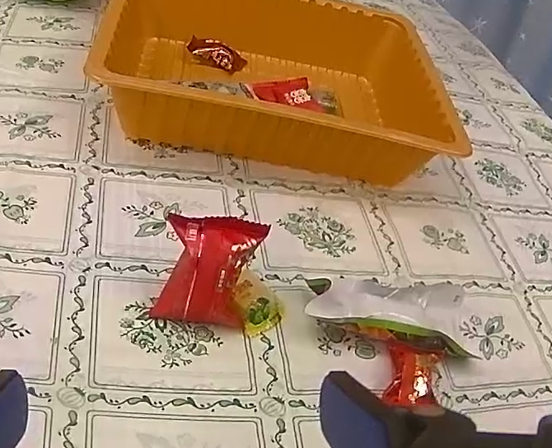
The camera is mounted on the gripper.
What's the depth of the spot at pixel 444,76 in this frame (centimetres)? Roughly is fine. 65 centimetres
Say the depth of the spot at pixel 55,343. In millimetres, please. 289 millimetres
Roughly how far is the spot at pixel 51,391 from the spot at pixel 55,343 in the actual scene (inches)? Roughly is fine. 1 inch
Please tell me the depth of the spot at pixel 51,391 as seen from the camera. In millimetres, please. 269 millimetres
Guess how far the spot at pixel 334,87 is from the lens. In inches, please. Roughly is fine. 22 inches
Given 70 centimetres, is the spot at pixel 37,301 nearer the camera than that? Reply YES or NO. YES
